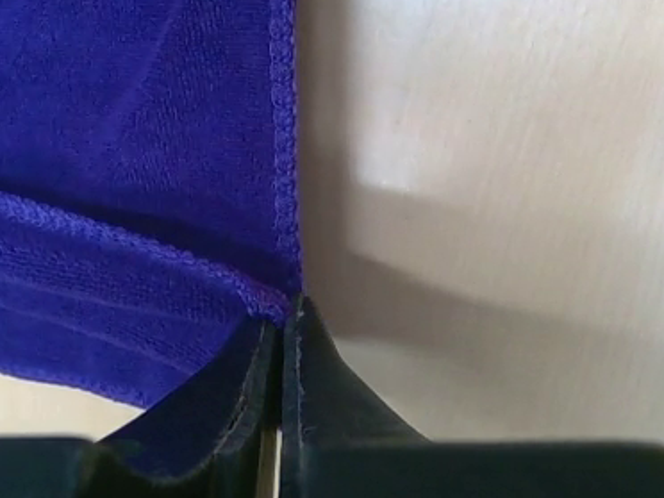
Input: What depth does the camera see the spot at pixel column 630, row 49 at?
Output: 0.127 m
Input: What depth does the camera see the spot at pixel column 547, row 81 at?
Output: 0.134 m
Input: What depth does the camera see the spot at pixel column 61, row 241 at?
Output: 0.165 m
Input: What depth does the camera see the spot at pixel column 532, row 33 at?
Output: 0.132 m
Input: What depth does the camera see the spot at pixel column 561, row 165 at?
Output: 0.137 m
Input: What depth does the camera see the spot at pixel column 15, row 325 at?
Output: 0.189 m
